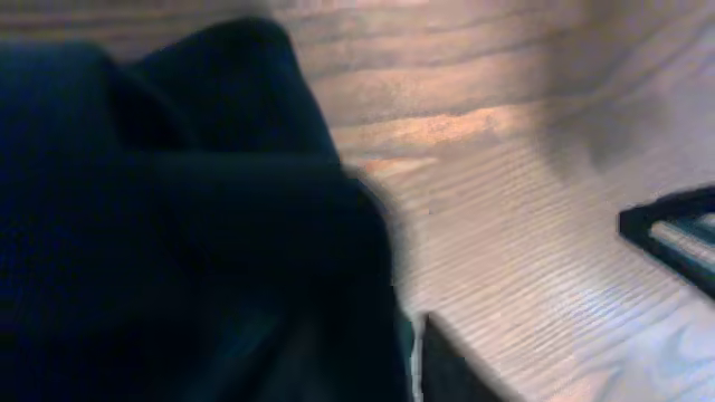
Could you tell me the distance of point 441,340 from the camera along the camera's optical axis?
74 mm

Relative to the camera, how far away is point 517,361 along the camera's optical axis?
0.715 feet

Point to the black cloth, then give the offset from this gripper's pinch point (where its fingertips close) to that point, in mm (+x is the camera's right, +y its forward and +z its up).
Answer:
(191,246), offset (-63, 41, 17)

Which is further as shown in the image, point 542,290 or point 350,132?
point 542,290

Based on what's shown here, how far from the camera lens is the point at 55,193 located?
12.0 centimetres

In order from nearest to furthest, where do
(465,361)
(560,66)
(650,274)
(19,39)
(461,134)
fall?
(465,361)
(19,39)
(461,134)
(560,66)
(650,274)

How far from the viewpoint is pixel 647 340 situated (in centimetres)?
26.4

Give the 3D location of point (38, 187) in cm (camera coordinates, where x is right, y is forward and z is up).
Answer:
(-10.6, 11.9, 0.5)

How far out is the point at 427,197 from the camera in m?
0.19

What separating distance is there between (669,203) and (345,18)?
0.542ft

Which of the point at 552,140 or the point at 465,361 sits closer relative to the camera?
the point at 465,361

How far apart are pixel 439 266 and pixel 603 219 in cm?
13.0

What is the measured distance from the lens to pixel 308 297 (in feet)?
0.48

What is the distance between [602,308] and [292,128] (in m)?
0.24

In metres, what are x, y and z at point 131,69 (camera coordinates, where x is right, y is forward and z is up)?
(-0.084, 0.131, 0.048)

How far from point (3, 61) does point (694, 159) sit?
1.318 ft

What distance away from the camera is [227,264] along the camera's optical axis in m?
0.14

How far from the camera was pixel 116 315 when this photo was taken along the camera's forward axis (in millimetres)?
131
